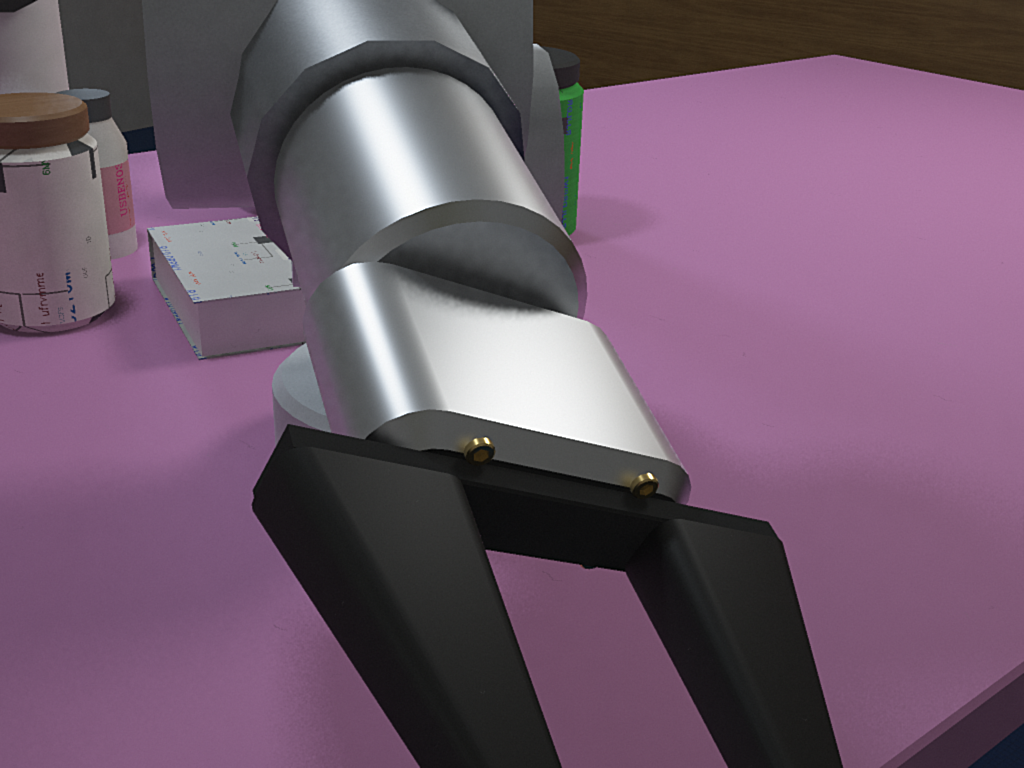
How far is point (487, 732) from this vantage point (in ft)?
0.482

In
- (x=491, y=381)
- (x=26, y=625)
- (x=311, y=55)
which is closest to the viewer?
(x=491, y=381)

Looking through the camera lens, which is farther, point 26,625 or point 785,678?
point 26,625

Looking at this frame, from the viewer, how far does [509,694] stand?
0.154 m

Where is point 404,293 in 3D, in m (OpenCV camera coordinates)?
(-0.019, -0.016, 0.211)

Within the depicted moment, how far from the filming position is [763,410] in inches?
21.17

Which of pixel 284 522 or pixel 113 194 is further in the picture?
pixel 113 194

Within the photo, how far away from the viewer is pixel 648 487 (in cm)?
20.7

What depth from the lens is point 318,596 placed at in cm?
16.3

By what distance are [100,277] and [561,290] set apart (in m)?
0.419

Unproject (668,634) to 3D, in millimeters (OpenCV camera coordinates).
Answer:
(26, 42, 197)

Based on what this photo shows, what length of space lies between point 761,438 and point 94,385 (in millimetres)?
299

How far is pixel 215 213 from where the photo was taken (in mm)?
777

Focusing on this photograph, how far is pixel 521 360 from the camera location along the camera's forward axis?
214 millimetres

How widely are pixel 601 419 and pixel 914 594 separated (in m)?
0.244

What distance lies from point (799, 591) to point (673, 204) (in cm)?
46.2

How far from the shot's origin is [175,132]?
0.969 ft

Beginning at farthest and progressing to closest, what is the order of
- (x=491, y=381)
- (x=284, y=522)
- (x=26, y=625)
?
1. (x=26, y=625)
2. (x=491, y=381)
3. (x=284, y=522)

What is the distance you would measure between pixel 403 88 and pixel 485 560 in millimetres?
124

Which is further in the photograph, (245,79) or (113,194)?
(113,194)

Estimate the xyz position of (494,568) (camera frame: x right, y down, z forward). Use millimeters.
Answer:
(-6, 65, 417)

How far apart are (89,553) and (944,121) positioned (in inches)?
36.44

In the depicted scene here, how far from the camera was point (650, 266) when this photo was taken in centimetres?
71.0
